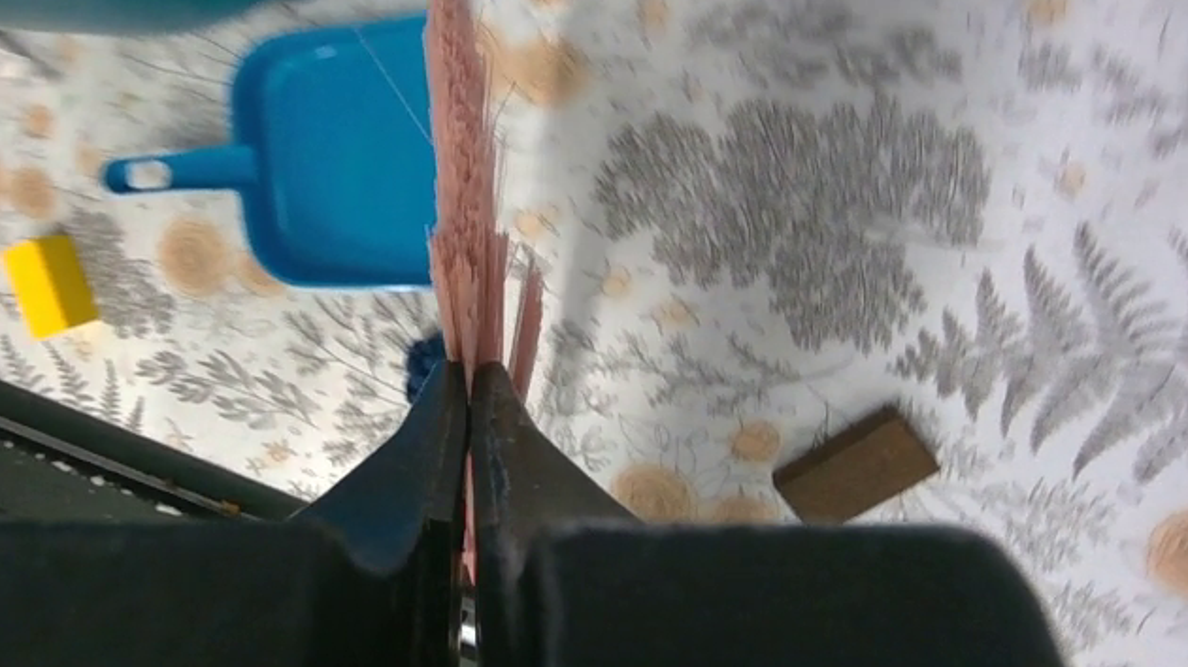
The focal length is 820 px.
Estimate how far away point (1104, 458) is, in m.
0.323
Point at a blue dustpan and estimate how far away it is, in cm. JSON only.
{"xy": [325, 162], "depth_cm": 39.3}
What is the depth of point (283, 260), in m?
0.396
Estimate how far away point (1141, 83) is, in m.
0.299
